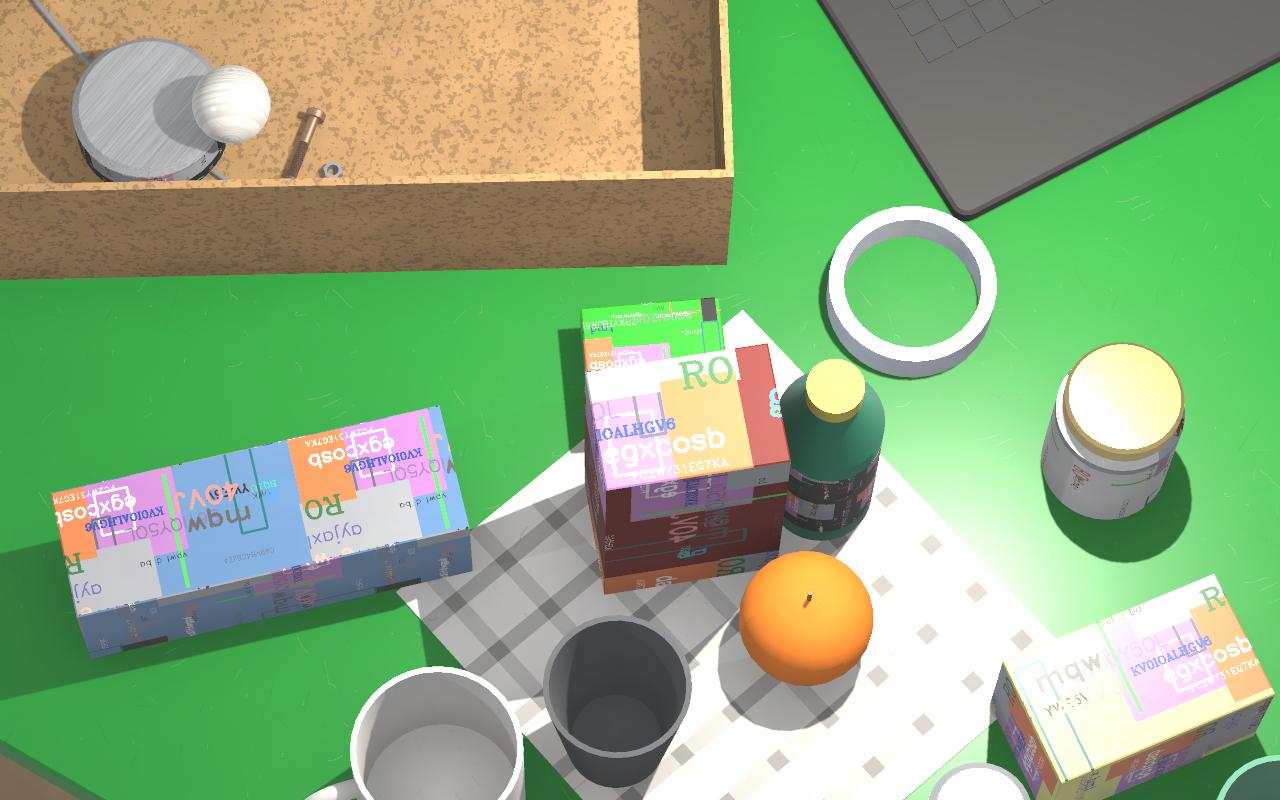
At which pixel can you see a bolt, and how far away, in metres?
(305, 139), 2.402 metres

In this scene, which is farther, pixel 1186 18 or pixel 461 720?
pixel 1186 18

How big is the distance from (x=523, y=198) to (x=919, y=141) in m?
0.25

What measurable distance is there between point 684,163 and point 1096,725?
41.4 centimetres

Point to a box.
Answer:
(1132,695)

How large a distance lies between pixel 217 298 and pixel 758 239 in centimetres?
30.2

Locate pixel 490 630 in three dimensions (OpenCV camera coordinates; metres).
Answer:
(-0.080, 0.124, 2.312)

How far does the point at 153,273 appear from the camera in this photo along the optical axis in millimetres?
2379

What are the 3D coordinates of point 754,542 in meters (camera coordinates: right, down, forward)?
(0.061, 0.076, 2.280)

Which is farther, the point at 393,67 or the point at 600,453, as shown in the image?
the point at 393,67

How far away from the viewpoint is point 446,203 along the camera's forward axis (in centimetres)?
230.1

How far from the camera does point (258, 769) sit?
7.491 ft

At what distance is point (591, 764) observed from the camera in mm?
2223

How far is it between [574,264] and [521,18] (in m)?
0.15

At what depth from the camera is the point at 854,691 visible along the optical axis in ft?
7.55

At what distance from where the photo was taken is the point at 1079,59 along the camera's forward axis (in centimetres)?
242.6

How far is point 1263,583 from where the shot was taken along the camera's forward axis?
232.8 cm

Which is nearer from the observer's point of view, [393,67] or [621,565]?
[621,565]

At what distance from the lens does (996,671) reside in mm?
2307
